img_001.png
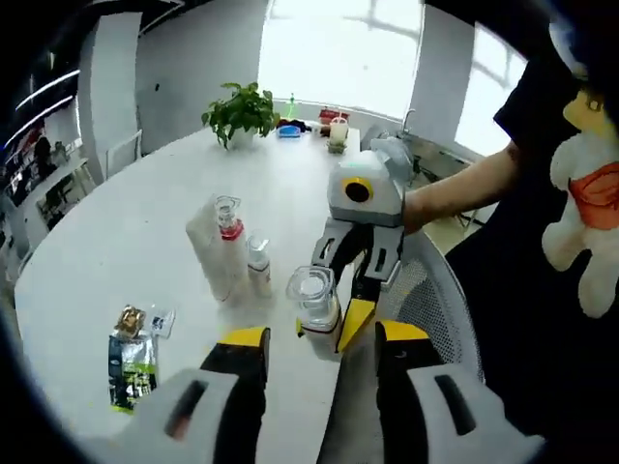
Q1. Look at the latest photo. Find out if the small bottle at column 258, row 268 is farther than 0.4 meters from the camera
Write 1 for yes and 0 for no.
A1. 0

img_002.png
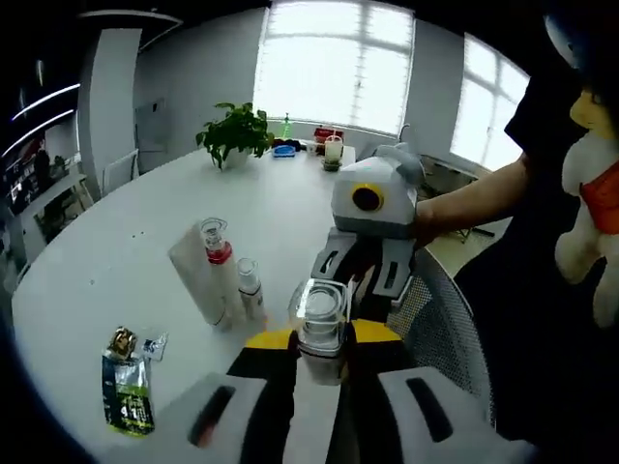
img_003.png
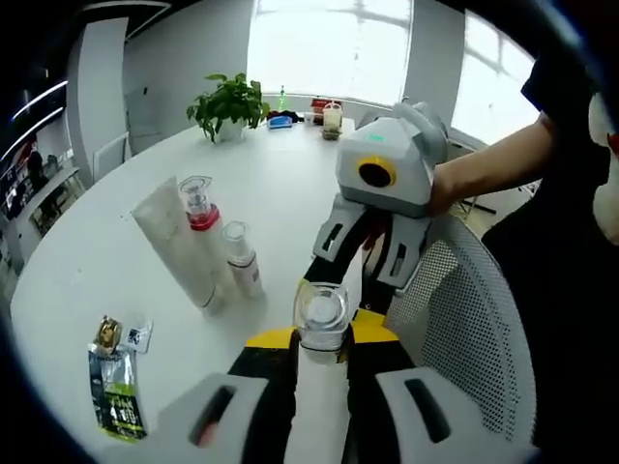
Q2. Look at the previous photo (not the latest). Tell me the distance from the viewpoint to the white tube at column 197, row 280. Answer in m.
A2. approx. 0.210 meters

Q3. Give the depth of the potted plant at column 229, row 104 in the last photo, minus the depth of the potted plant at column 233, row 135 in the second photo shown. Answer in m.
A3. -0.105 meters

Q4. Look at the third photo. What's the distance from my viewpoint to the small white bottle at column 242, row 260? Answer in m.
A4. approx. 0.211 meters

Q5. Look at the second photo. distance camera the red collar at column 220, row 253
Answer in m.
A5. approx. 0.254 meters

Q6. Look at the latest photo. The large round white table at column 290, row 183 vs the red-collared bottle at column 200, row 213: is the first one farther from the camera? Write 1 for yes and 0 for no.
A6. 1

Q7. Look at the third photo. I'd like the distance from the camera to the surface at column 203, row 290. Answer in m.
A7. approx. 0.213 meters

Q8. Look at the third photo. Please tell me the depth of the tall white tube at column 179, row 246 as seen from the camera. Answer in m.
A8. approx. 0.166 meters

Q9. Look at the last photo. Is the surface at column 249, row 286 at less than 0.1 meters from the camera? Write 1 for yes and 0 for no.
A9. 0

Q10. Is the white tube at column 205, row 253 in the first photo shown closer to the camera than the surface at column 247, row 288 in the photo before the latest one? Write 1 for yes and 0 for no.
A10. 1

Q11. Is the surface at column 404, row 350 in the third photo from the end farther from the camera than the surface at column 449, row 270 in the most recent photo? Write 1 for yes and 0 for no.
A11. 0

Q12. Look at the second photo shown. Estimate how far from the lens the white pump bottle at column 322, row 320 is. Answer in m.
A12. approx. 0.105 meters

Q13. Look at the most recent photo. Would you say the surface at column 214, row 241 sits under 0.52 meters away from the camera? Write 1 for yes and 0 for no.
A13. 1

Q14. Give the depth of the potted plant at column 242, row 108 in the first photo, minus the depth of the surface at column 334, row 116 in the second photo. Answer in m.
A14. -1.339 meters

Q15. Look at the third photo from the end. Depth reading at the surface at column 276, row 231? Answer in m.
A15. approx. 0.483 meters

